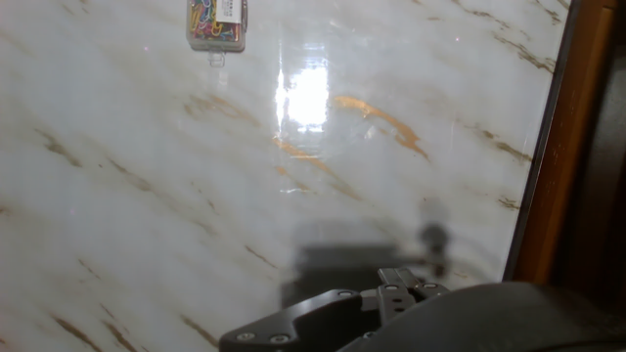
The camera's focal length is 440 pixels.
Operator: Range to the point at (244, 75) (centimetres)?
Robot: 43.3 centimeters
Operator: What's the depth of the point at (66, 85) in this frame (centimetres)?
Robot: 42.8 centimeters
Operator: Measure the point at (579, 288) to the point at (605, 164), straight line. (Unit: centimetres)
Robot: 12.2 centimeters
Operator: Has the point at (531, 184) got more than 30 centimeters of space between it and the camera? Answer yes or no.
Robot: yes
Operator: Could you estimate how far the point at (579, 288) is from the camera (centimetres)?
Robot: 42.7 centimeters
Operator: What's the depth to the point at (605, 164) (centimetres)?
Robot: 42.6 centimeters
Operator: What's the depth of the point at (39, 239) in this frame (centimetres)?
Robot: 43.4 centimeters
